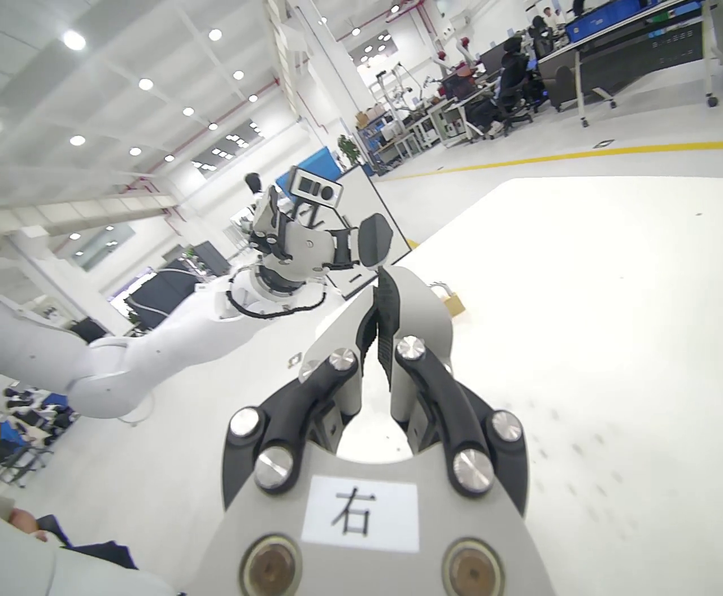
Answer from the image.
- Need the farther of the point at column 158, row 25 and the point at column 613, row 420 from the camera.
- the point at column 158, row 25
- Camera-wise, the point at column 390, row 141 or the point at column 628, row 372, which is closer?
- the point at column 628, row 372
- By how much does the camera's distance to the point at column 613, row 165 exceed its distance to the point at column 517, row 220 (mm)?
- about 1287 mm
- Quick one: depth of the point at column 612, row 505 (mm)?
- about 154 mm
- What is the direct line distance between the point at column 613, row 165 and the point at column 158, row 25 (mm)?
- about 5014 mm
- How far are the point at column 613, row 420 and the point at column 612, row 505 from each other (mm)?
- about 61 mm
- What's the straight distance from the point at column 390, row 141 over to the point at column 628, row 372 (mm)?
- about 6344 mm
